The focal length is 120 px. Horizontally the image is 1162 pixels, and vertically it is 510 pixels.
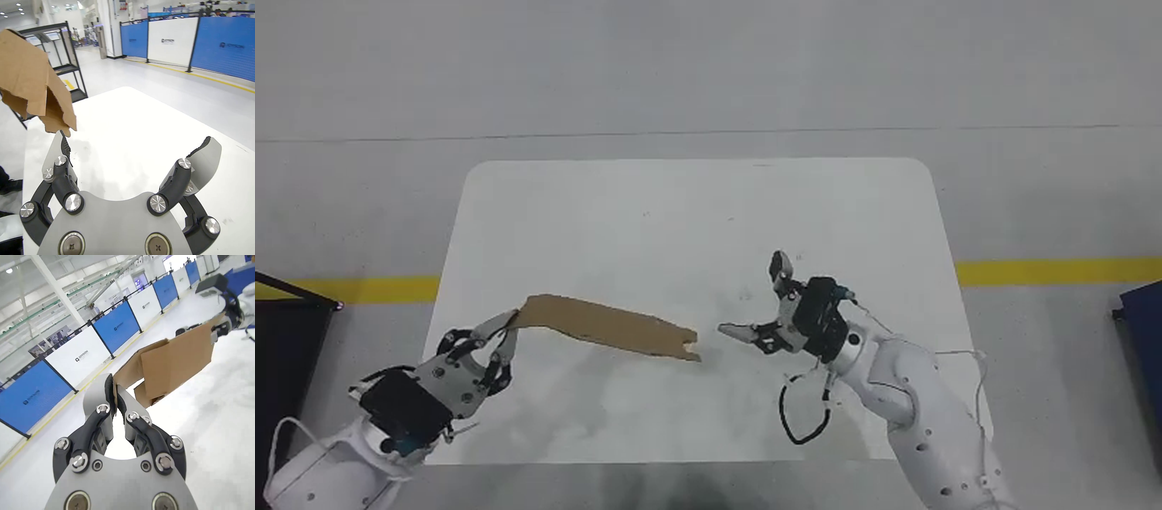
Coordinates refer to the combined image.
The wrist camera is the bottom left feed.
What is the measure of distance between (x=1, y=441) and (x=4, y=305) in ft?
13.772

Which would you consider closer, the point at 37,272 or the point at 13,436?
the point at 13,436

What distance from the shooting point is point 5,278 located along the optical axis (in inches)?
104.03

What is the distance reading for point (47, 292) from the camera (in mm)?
3939

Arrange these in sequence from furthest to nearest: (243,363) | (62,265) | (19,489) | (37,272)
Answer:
(62,265) > (37,272) > (19,489) > (243,363)

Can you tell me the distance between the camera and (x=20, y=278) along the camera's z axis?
2.914 m

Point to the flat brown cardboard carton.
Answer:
(175, 359)

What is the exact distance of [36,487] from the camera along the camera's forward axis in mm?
1203

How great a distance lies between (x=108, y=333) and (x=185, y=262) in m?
4.600

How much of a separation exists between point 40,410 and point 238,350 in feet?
10.311

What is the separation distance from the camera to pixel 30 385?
2.227m

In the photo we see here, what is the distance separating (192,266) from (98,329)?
4798 millimetres

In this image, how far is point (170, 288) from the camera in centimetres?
421.7

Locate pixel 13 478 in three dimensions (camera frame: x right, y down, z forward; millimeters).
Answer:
(-1807, 1519, 1515)

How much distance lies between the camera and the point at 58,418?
7.369 feet

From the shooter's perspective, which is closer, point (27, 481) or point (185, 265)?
point (27, 481)

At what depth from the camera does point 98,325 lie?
3081 mm

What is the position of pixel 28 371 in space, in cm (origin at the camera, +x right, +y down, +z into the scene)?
(-202.7, -22.5, 219.5)
